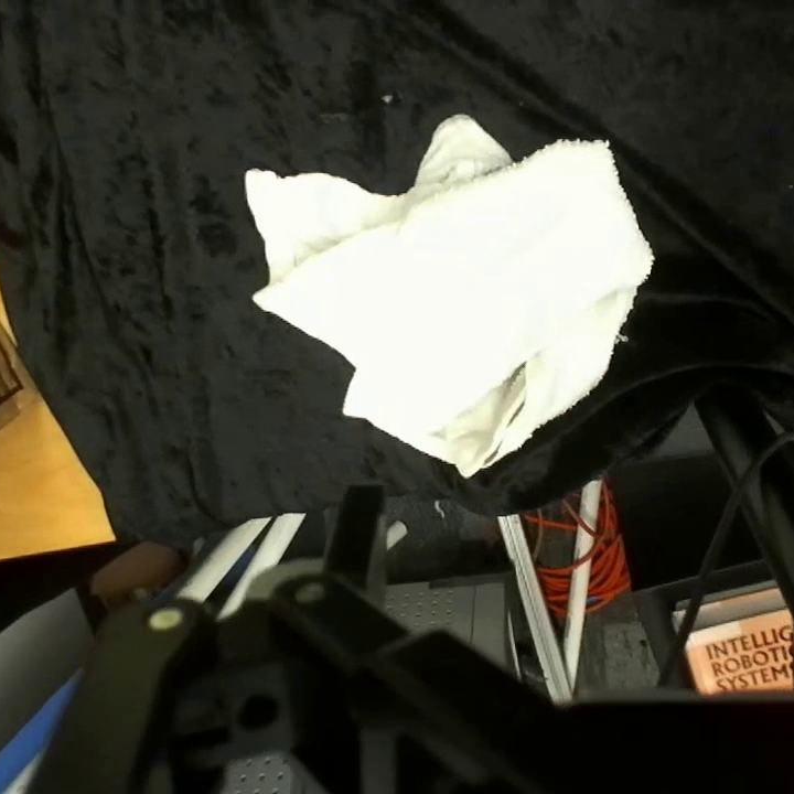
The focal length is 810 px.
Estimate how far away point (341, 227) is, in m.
0.413
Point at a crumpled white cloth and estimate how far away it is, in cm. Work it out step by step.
Pixel: (472, 298)
Edge pixels: (312, 337), (648, 245)
Size in the image = sqrt((648 - 312)^2 + (337 - 245)^2) = 348 px
Physical size ≈ 17.1 cm
Distance from the camera = focal length * physical size / size in the image = 810 * 17.1 / 348 = 39.8 cm
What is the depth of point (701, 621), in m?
0.936
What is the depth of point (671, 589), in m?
0.983
